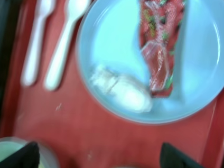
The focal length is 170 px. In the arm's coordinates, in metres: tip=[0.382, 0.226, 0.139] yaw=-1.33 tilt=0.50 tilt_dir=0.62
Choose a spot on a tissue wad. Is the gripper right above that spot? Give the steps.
Tissue wad: at (123, 92)
Spot straight below the gripper: (119, 116)
Gap right in the image ≈ 0.004 m
Gap up in the image ≈ 0.033 m
Image right, in the arm's axes = (cos(yaw), sin(yaw)) = (cos(-1.33), sin(-1.33)) = (0.238, -0.971)
Image up, in the arm's axes = (-sin(yaw), cos(yaw)) = (0.971, 0.238)
Move = gap right × image right + gap up × image up = 0.004 × (0.238, -0.971) + 0.033 × (0.971, 0.238) = (0.033, 0.004) m
Target = tip + move = (0.382, 0.226) + (0.033, 0.004) = (0.415, 0.230) m
Distance to move = √(0.033² + 0.004²) = 0.033 m
Lined up (within 0.02 m)? 0.033 ≥ 0.02, so no
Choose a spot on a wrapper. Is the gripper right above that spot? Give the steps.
Wrapper: at (159, 42)
Spot straight below the gripper: (119, 116)
Gap right in the image ≈ 0.050 m
Gap up in the image ≈ 0.095 m
Image right, in the arm's axes = (cos(yaw), sin(yaw)) = (cos(-1.33), sin(-1.33)) = (0.238, -0.971)
Image up, in the arm's axes = (-sin(yaw), cos(yaw)) = (0.971, 0.238)
Move = gap right × image right + gap up × image up = 0.050 × (0.238, -0.971) + 0.095 × (0.971, 0.238) = (0.104, -0.026) m
Target = tip + move = (0.382, 0.226) + (0.104, -0.026) = (0.486, 0.200) m
Distance to move = √(0.104² + (-0.026)²) = 0.107 m
Lined up (within 0.02 m)? 0.107 ≥ 0.02, so no
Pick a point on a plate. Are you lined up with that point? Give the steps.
Plate: at (106, 35)
Spot straight below the gripper: (119, 116)
Gap right in the image ≈ -0.020 m
Gap up in the image ≈ 0.111 m
Image right, in the arm's axes = (cos(yaw), sin(yaw)) = (cos(-1.33), sin(-1.33)) = (0.238, -0.971)
Image up, in the arm's axes = (-sin(yaw), cos(yaw)) = (0.971, 0.238)
Move = gap right × image right + gap up × image up = -0.020 × (0.238, -0.971) + 0.111 × (0.971, 0.238) = (0.103, 0.046) m
Target = tip + move = (0.382, 0.226) + (0.103, 0.046) = (0.485, 0.272) m
Distance to move = √(0.103² + 0.046²) = 0.113 m
Lined up (within 0.02 m)? 0.113 ≥ 0.02, so no
